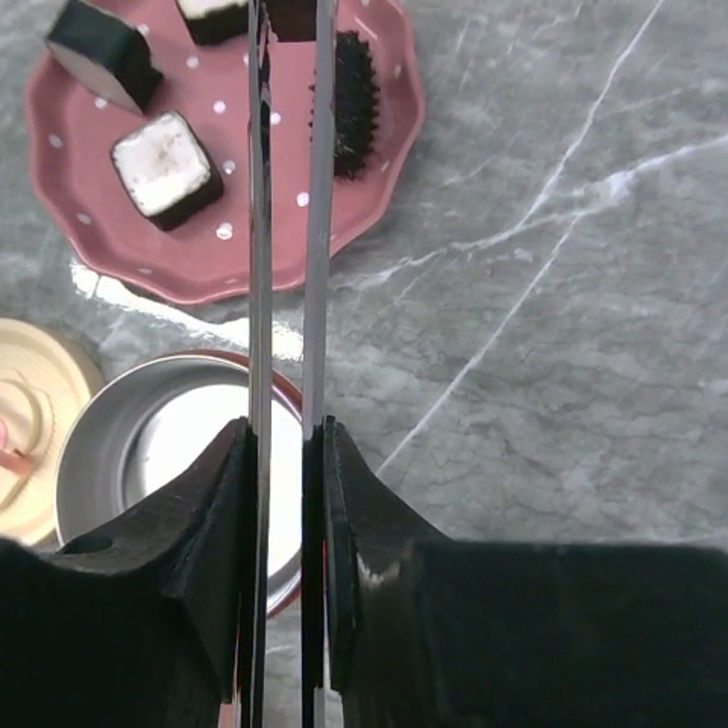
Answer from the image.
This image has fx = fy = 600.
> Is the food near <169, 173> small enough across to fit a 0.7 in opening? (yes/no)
No.
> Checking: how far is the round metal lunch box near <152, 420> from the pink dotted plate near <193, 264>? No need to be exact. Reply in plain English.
Straight line: 3 in.
